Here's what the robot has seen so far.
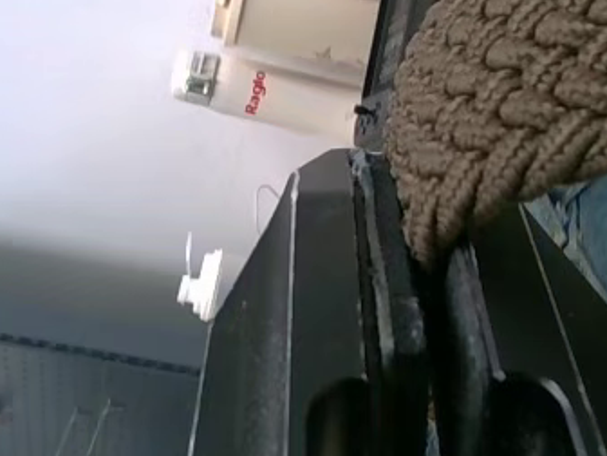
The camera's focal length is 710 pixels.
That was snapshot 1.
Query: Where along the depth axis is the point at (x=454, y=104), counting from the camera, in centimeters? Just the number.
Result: 6.7
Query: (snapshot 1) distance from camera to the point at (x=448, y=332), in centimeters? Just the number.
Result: 6.6
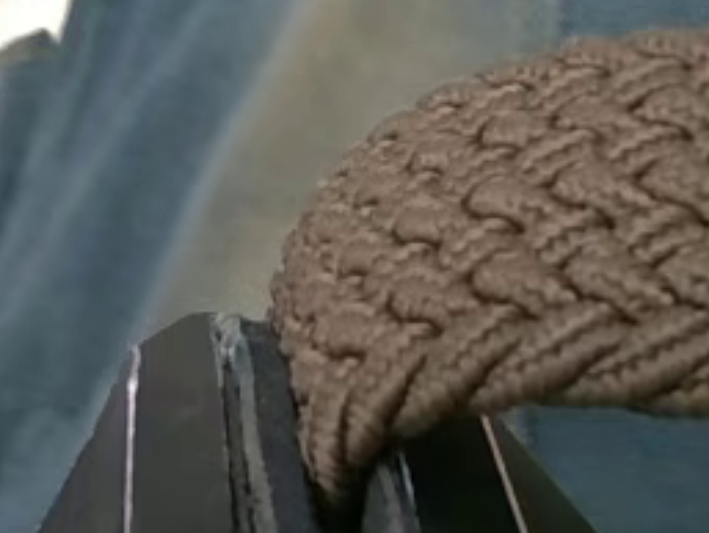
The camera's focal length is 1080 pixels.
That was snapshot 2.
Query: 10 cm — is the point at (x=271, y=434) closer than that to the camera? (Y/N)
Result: Y
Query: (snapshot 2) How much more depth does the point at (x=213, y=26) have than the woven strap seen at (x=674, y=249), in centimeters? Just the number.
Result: 24.4
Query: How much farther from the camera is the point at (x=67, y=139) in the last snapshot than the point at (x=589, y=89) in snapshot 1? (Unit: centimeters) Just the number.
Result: 28.6
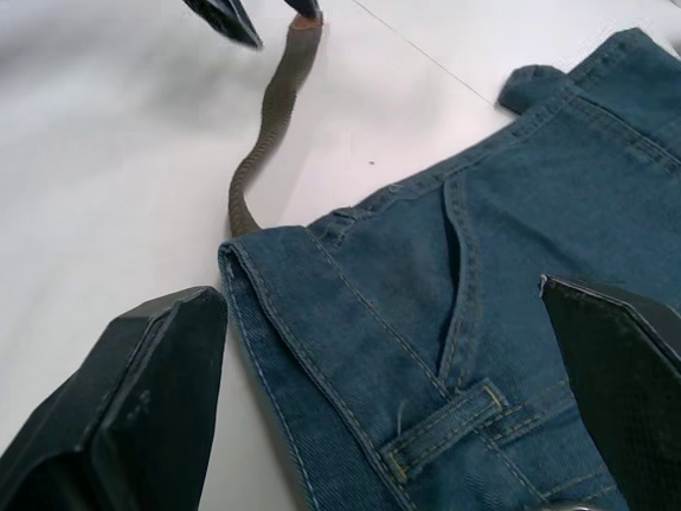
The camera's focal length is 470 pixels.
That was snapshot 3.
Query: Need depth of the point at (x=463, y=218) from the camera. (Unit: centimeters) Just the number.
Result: 23.4
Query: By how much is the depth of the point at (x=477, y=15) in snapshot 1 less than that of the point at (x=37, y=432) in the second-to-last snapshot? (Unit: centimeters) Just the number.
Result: 20.9
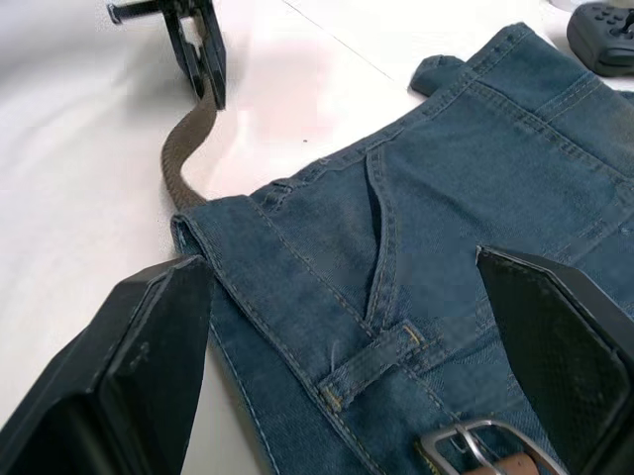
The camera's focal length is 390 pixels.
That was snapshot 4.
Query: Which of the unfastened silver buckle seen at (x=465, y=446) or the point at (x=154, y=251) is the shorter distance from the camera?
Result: unfastened silver buckle seen at (x=465, y=446)
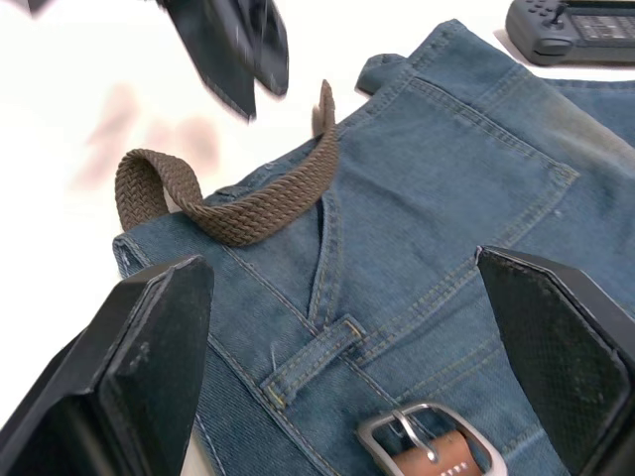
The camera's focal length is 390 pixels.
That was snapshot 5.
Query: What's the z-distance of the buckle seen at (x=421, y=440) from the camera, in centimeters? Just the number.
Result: 14.6
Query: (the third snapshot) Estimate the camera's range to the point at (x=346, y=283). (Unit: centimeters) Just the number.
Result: 20.3
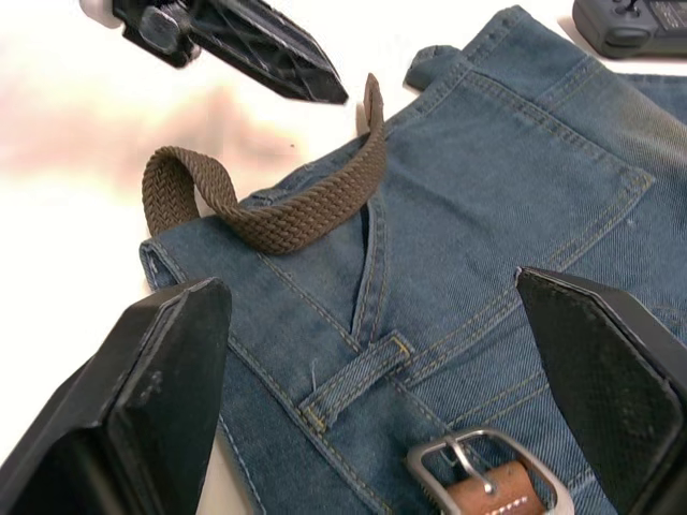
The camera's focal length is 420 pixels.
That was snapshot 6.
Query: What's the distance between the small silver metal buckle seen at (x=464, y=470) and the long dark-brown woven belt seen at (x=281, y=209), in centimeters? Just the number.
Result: 12.8
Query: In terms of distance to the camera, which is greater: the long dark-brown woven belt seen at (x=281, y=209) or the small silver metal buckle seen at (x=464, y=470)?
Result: long dark-brown woven belt
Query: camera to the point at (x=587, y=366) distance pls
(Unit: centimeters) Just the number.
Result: 7.3
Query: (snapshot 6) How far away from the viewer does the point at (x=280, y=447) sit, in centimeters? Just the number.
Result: 15.1
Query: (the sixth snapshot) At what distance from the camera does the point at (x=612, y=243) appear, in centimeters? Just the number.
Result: 21.2
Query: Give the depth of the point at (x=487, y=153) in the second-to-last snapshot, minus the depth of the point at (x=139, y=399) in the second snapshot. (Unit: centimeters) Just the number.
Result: 19.8
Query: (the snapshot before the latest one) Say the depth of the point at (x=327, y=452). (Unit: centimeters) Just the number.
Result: 14.7
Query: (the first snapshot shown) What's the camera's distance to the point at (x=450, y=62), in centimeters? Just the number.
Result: 6.9
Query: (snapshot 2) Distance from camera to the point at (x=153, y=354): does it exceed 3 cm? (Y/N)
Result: Y
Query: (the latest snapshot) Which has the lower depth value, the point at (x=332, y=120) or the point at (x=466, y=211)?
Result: point at (x=466, y=211)
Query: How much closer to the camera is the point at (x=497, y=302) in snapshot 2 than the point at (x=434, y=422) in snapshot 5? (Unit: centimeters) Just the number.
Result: 9.2
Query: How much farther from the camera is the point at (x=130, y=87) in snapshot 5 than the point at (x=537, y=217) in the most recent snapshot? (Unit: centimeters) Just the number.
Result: 8.9
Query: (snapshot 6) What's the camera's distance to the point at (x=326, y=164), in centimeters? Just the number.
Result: 25.1
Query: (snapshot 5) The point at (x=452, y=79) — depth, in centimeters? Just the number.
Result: 31.6
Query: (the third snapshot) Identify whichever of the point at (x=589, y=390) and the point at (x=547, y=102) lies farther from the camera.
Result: point at (x=547, y=102)
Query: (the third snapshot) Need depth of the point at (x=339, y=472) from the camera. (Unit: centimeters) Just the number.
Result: 15.5
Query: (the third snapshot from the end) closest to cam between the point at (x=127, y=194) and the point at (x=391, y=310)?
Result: point at (x=391, y=310)
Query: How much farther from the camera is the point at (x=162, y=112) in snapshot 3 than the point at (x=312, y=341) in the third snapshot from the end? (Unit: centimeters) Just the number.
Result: 14.3
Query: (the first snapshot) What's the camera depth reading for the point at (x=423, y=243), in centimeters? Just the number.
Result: 6.8
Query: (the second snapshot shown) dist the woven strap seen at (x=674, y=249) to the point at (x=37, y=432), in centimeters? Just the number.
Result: 24.2
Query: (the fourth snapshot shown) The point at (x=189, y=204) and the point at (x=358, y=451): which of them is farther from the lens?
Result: point at (x=189, y=204)
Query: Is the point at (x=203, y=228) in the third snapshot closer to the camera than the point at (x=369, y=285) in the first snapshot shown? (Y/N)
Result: N
